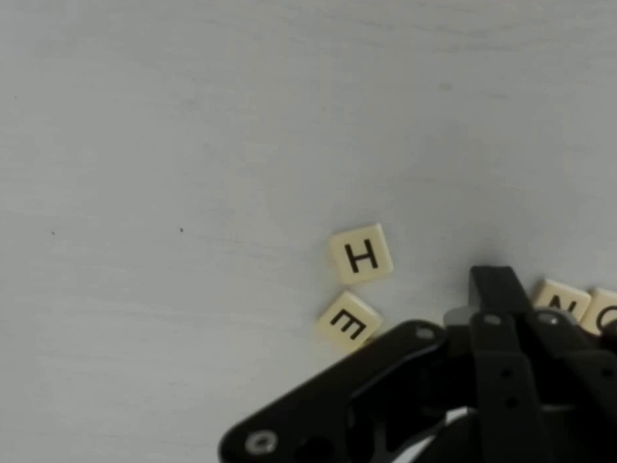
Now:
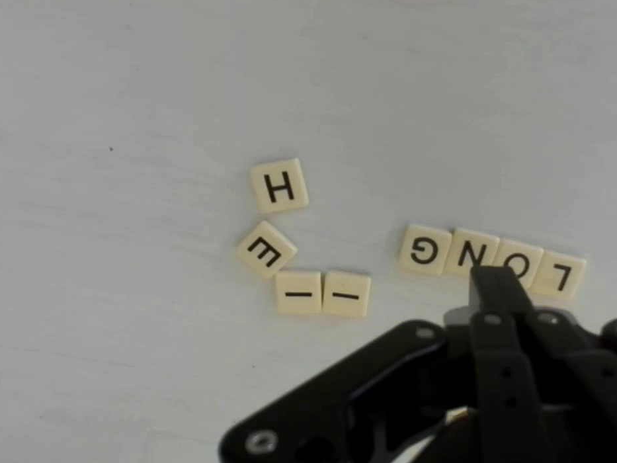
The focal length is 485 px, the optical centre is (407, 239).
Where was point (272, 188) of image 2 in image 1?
[354, 258]
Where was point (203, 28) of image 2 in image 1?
[271, 95]
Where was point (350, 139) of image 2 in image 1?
[436, 198]
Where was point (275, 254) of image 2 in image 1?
[360, 326]
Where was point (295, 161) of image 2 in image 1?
[377, 227]
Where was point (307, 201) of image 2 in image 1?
[392, 268]
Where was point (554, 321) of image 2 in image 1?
on the gripper
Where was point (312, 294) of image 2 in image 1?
hidden
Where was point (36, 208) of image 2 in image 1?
[107, 295]
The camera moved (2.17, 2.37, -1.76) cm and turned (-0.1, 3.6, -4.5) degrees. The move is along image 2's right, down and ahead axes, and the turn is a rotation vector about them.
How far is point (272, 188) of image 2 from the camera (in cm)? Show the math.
In image 1: (354, 258)
Lens distortion: small
Without the rotation = (354, 258) rotated by (0.1, -3.6, 4.5) degrees = (322, 252)
Parallax in y = 252 - 188 = 64 px
Pixels from centre = 252 - 239 = 13 px
Depth = (focal length * move down - pixels from centre * move ahead) / parallax = (485 * 2.37 - 13 * (-1.76)) / 64 = (1149.45 - (-22.88)) / 64 = 1172.33 / 64 = 18.3 cm
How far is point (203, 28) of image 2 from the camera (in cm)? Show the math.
In image 1: (271, 95)
Lens distortion: small
Without the rotation = (271, 95) rotated by (0.1, -3.6, 4.5) degrees = (250, 80)
Parallax in y = 80 - 28 = 52 px
Pixels from centre = 80 - 239 = -159 px
Depth = (focal length * move down - pixels from centre * move ahead) / parallax = (485 * 2.37 - (-159) * (-1.76)) / 52 = (1149.45 - 279.84) / 52 = 869.61 / 52 = 16.7 cm
